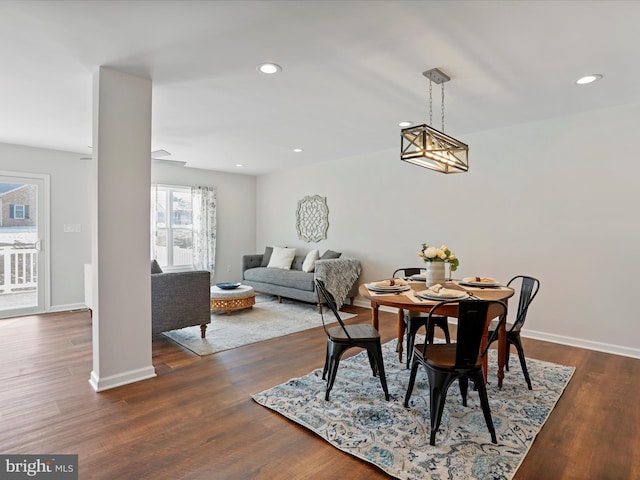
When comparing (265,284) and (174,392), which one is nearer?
(174,392)

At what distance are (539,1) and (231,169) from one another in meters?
6.11

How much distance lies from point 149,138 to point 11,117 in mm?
2240

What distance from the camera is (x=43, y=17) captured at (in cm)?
207

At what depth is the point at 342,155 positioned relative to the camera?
5906 millimetres

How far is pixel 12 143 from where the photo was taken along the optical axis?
16.4ft

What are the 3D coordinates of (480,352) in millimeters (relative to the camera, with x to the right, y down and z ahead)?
(1063, 745, 2314)

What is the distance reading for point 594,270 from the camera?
12.1 feet

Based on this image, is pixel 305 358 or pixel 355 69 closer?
pixel 355 69

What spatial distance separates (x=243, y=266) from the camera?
6.90m

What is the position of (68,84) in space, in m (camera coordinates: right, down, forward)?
(-2.18, -1.35, 3.03)

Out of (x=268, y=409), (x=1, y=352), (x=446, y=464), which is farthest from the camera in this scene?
(x=1, y=352)

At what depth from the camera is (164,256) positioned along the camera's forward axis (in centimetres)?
688

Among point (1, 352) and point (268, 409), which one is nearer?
point (268, 409)

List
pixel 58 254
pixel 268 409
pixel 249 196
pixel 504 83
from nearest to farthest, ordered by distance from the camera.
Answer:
1. pixel 268 409
2. pixel 504 83
3. pixel 58 254
4. pixel 249 196

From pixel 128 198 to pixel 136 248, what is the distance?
410mm

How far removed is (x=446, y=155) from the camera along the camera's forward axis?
9.23ft

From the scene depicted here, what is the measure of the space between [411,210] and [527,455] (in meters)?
3.63

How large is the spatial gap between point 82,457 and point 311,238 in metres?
5.10

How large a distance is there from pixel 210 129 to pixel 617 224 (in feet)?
15.3

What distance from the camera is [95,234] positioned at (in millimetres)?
2686

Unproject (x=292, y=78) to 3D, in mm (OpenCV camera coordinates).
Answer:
(-230, -1350, 2920)

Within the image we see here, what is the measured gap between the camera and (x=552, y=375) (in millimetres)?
2984
